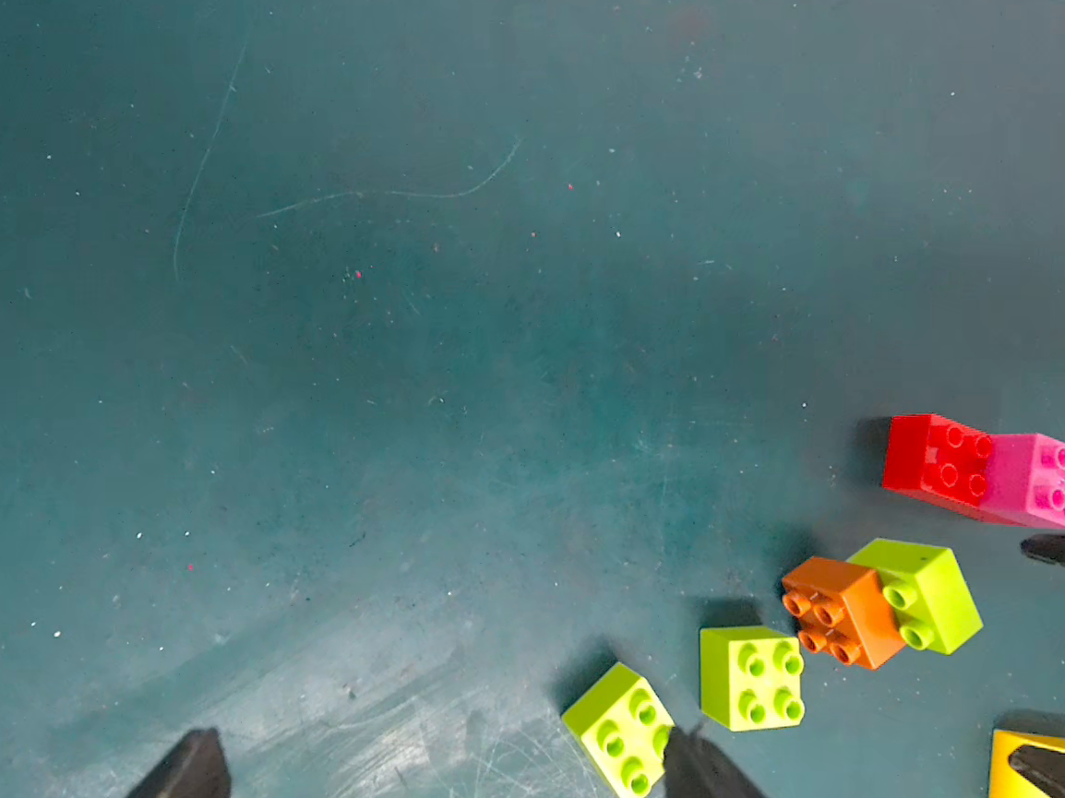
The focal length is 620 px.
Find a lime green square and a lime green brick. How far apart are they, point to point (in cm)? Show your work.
Lime green square: pixel (917, 568), depth ≈ 23.5 cm
Lime green brick: pixel (616, 719), depth ≈ 22.9 cm
Offset in the image plane ≈ 12.6 cm
Depth offset = 23.5 − 22.9 = 0.6 cm
Straight-line distance = √(offset in the image plane² + depth offset²) = √(12.6² + 0.6²) = 12.6 cm
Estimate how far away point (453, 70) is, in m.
0.243
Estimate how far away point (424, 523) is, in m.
0.231
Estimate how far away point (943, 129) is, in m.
0.294
